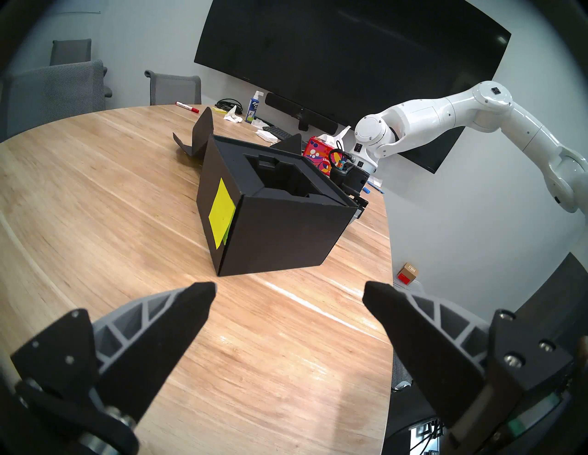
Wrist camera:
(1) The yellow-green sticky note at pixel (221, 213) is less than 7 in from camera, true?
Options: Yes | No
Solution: No
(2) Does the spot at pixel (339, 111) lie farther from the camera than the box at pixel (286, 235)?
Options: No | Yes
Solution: Yes
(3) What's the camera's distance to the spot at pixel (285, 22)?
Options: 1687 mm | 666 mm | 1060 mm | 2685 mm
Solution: 1060 mm
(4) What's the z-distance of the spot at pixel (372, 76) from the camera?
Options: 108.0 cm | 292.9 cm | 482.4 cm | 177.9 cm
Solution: 108.0 cm
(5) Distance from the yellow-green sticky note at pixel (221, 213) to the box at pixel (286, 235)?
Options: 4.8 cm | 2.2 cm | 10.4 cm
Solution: 10.4 cm
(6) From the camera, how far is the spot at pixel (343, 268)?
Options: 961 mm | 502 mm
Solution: 502 mm
